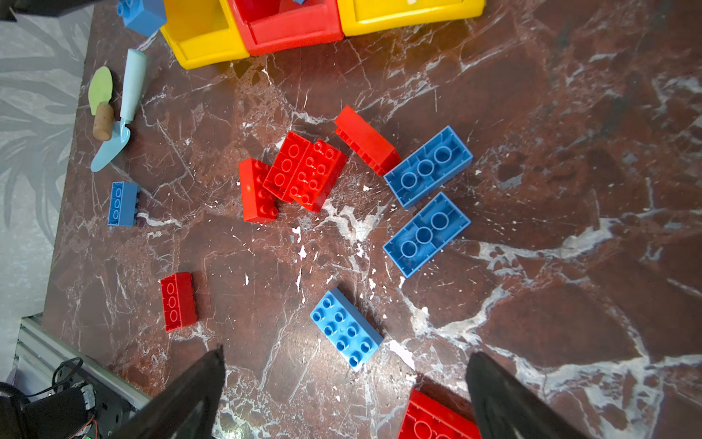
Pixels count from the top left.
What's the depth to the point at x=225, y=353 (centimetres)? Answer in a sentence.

The distance from the camera to the point at x=225, y=353 comes out to 30.0 cm.

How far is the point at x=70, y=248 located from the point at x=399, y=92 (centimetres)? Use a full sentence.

The Euclidean distance from the point at x=70, y=248 to the point at x=399, y=92 measures 64.7 cm.

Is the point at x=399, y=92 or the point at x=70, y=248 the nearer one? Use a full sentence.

Looking at the point at x=399, y=92 and the point at x=70, y=248, what sits nearer the lens is the point at x=399, y=92.

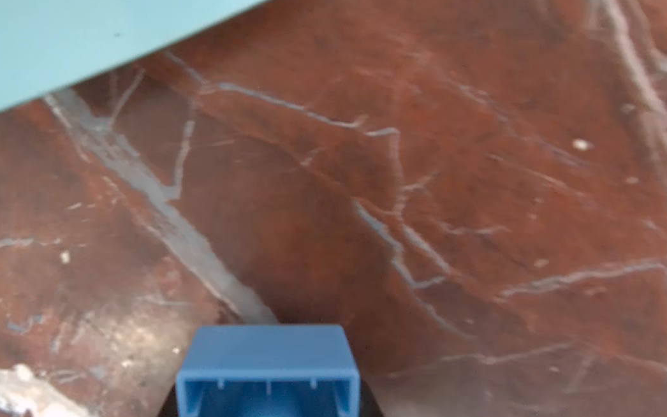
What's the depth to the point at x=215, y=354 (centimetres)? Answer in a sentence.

The distance from the camera to the point at x=215, y=354 comes out to 8.2 cm.

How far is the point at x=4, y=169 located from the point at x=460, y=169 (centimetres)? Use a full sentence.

The Euclidean distance from the point at x=4, y=169 to the point at x=460, y=169 measures 10.4 cm.

